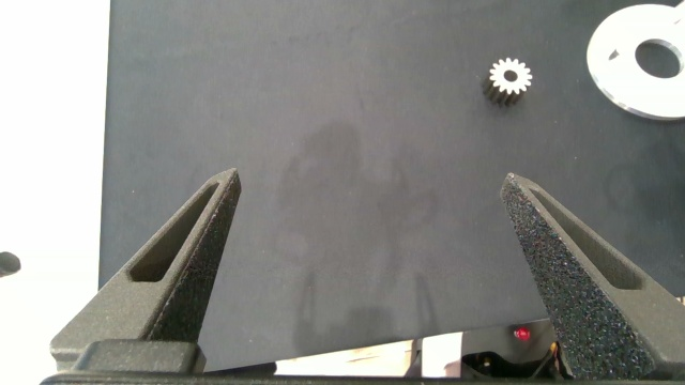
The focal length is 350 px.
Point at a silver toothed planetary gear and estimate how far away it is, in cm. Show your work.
Pixel: (507, 81)
Edges: (495, 102), (519, 62)
Size in the image = sqrt((519 - 495)^2 + (102 - 62)^2) = 47 px
True size: about 4.7 cm
Distance from the camera = focal length * true size / size in the image = 350 * 4.7 / 47 = 35.0 cm
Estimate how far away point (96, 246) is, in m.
0.359
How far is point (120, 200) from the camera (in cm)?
37.1
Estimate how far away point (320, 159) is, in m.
0.374
